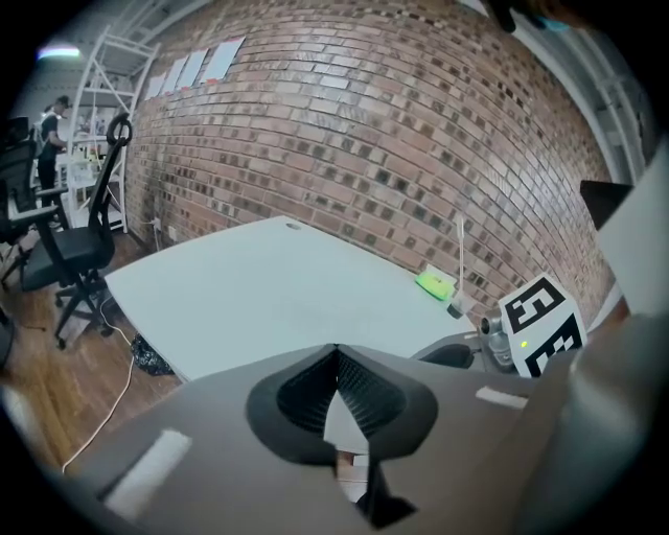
**What is the distance between the camera and the spot at pixel x=424, y=181?
Options: 49.9 centimetres | 92.4 centimetres | 27.0 centimetres**
49.9 centimetres

**Say which is nearer to the lens: the spot at pixel x=256, y=215 or the spot at pixel x=343, y=298.
Options: the spot at pixel x=256, y=215 | the spot at pixel x=343, y=298**
the spot at pixel x=343, y=298

**Distance of the spot at pixel x=202, y=345 from the lens?
Options: 12.6 centimetres | 26.6 centimetres**
12.6 centimetres

**How much deeper does the spot at pixel x=387, y=194 sit in the image than the spot at pixel x=349, y=318?
Options: 15.3 centimetres | 8.2 centimetres | 28.9 centimetres**
28.9 centimetres

